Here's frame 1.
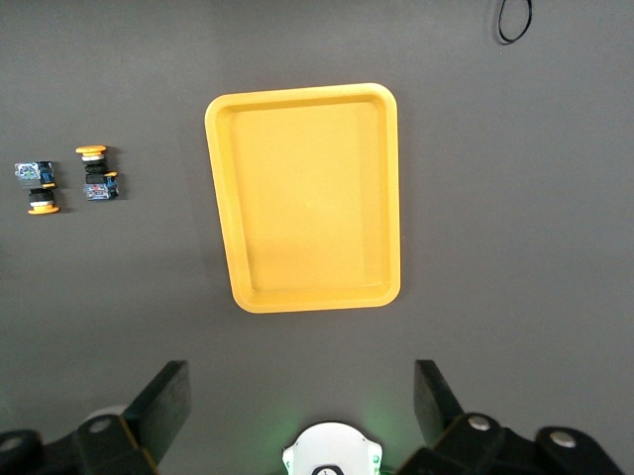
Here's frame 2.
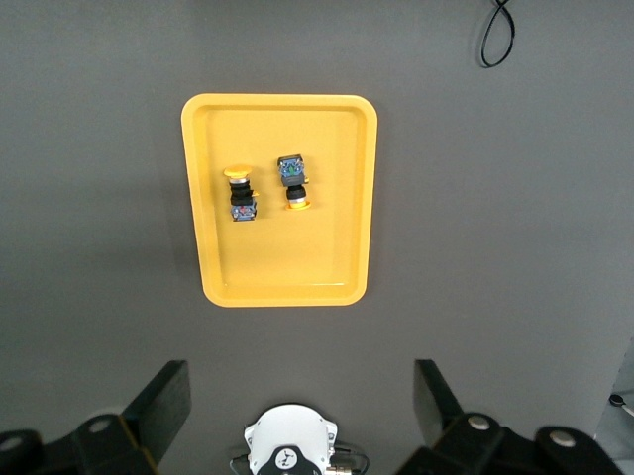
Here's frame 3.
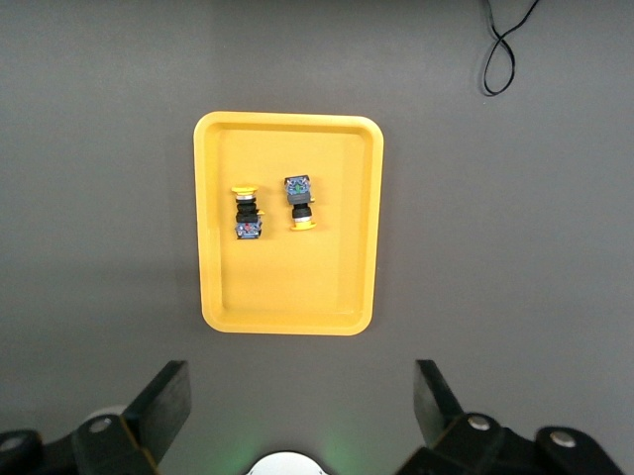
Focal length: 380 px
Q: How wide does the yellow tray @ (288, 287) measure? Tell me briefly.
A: Around 26.7 cm, I'd say.
